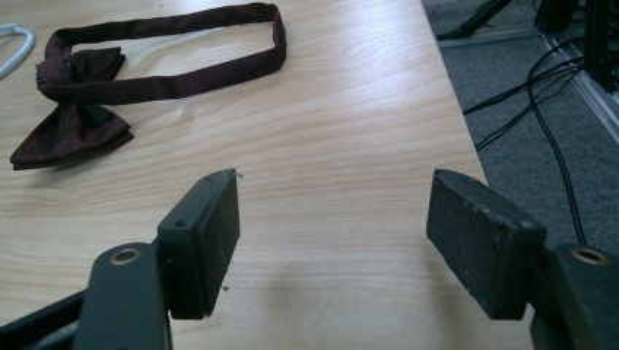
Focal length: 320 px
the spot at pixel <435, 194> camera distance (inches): 3.6
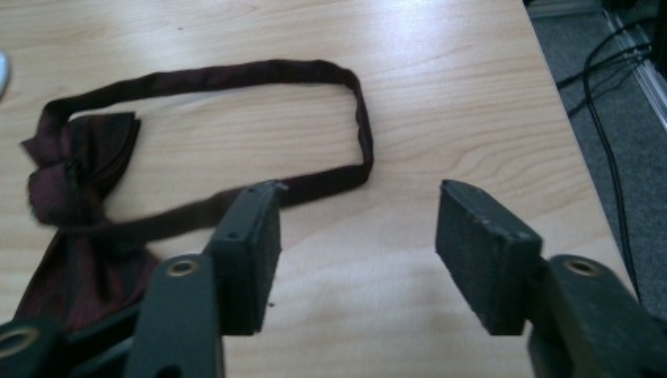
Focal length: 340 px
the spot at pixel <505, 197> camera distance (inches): 5.7
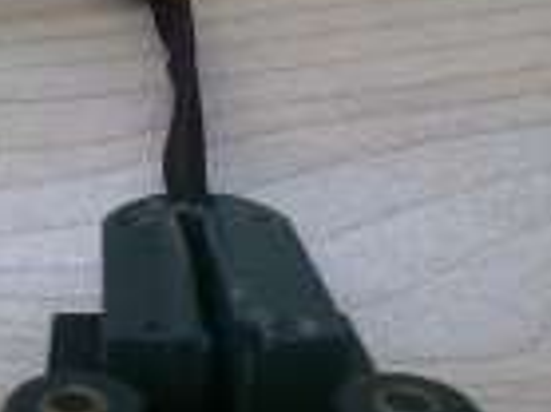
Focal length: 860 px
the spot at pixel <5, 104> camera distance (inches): 4.7
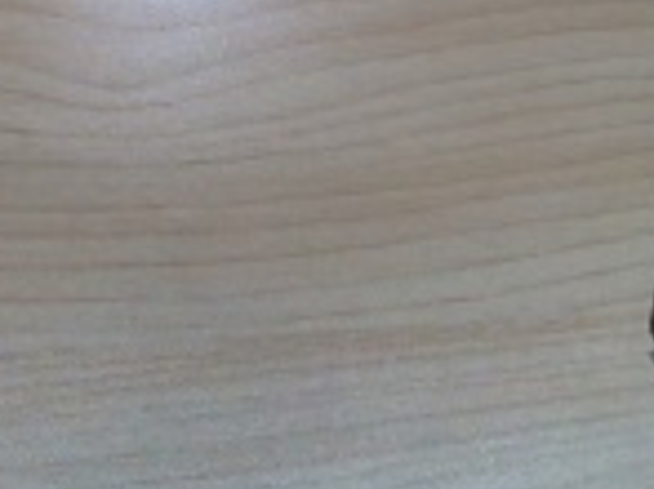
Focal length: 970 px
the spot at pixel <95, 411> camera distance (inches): 4.9
